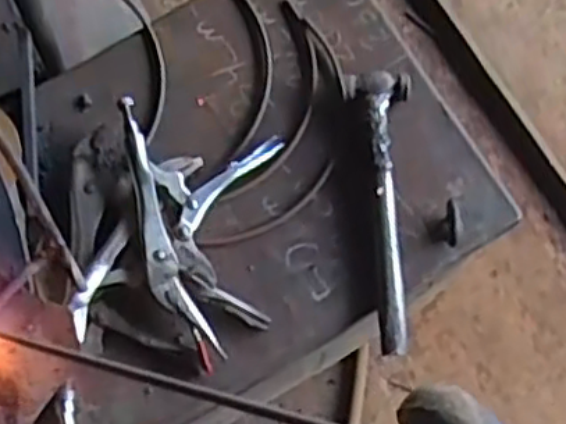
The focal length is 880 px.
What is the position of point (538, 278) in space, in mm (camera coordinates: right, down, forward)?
(368, 96, 1268)

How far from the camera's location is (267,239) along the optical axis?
0.748m

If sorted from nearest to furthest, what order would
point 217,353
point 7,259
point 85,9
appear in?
1. point 7,259
2. point 217,353
3. point 85,9

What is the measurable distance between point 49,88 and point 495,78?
0.787 meters

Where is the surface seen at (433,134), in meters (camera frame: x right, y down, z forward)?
(0.129, -0.067, 0.760)

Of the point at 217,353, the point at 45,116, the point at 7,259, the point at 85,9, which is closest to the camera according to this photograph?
the point at 7,259

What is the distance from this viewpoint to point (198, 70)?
0.795 meters

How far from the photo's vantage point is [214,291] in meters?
0.714

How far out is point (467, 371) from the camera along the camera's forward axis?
4.061 feet

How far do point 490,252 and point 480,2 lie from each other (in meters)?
0.440

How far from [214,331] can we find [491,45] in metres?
0.880

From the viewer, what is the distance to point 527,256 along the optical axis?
1273mm

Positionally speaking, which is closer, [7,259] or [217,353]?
[7,259]

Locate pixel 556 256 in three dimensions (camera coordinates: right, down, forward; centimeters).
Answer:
(39.6, 6.4, 127.7)

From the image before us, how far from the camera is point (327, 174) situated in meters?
0.759

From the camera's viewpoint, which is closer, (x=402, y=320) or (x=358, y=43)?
(x=402, y=320)

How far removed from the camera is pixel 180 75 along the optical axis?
0.794 metres

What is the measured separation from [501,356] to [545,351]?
2.52 inches

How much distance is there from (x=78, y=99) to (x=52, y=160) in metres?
0.060

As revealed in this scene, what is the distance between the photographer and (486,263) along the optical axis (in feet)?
4.158

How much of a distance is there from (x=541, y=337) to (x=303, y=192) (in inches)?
24.78

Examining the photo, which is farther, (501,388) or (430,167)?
(501,388)

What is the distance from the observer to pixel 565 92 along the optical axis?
54.52 inches
